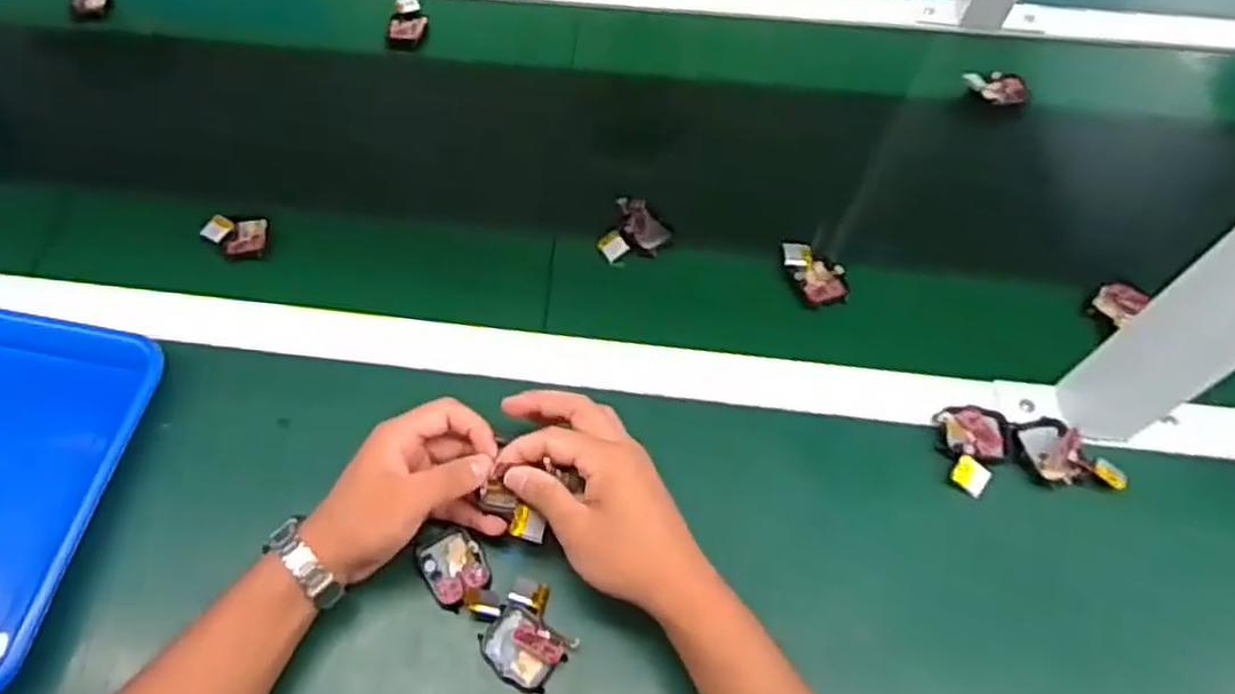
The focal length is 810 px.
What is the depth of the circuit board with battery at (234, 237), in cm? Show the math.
Edge pixels: (199, 235), (269, 239)
True size ≈ 5.7 cm
Apparent size = √((269 - 199)² + (239 - 235)²) = 70 px
Distance from the camera = focal length · true size / apparent size = 810 · 5.7 / 70 = 66.0 cm
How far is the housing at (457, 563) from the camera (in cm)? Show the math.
Edge pixels: (434, 530), (472, 591)
True size ≈ 4.6 cm
Apparent size = √((472 - 434)² + (591 - 530)²) = 72 px
Distance from the camera = focal length · true size / apparent size = 810 · 4.6 / 72 = 51.7 cm
